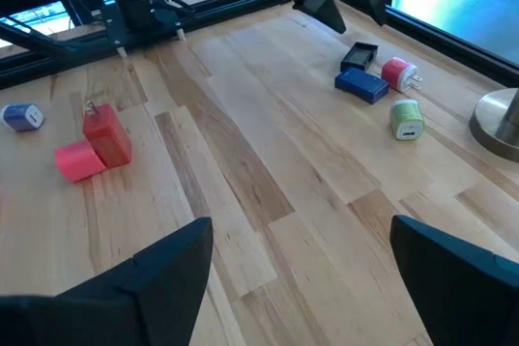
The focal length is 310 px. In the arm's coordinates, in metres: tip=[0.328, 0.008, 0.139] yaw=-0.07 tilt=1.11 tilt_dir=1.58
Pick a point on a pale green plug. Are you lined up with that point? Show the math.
Pale green plug: pixel (407, 118)
Where the gripper would land if lowered vertically: (327, 344)
Gap right in the image: about 0.105 m
Gap up in the image: about 0.206 m
Image right, in the arm's axes = (cos(yaw), sin(yaw)) = (cos(-0.07), sin(-0.07)) = (0.998, -0.070)
Image up, in the arm's axes = (-sin(yaw), cos(yaw)) = (0.070, 0.998)
Move = gap right * image right + gap up * image up = 0.105 * (0.998, -0.070) + 0.206 * (0.070, 0.998) = (0.119, 0.198) m
Target = tip + move = (0.328, 0.008) + (0.119, 0.198) = (0.447, 0.206) m
Length of the move = sqrt(0.119^2 + 0.198^2) = 0.231 m
Lined up (within 0.02 m)? 0.231 >= 0.02, so no
